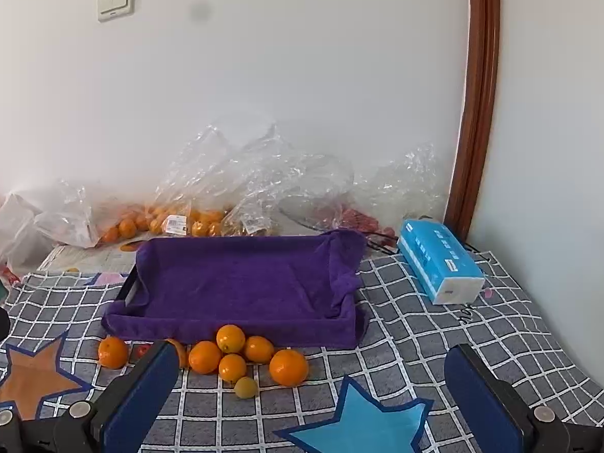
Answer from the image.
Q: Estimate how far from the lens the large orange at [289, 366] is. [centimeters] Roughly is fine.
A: 32
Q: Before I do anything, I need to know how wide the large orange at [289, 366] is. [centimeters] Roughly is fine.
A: 4
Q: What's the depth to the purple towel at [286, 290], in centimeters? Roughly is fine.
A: 46
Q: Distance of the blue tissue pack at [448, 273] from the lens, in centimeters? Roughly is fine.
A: 42
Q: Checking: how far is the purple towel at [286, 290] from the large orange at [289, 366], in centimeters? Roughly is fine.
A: 16
